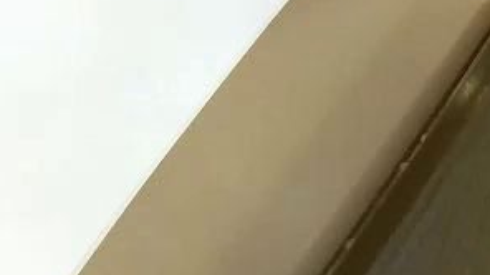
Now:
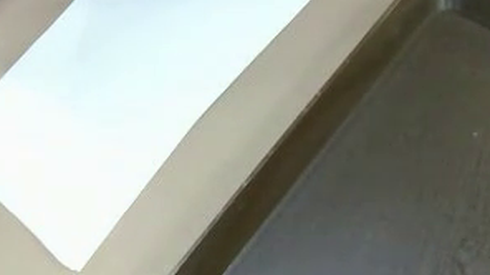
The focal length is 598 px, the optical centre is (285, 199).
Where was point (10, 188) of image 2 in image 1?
out of view
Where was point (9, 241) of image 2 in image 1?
out of view
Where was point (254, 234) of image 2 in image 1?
out of view
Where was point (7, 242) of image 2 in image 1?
out of view
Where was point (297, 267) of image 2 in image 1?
out of view
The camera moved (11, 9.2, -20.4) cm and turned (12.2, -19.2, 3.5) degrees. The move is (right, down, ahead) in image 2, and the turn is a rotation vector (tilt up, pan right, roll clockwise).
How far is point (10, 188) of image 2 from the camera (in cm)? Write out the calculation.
In image 1: out of view, so can't triangulate
Depth by eye ~ 47.3 cm
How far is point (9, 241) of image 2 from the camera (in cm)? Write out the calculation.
In image 1: out of view, so can't triangulate
Depth by eye ~ 45.2 cm
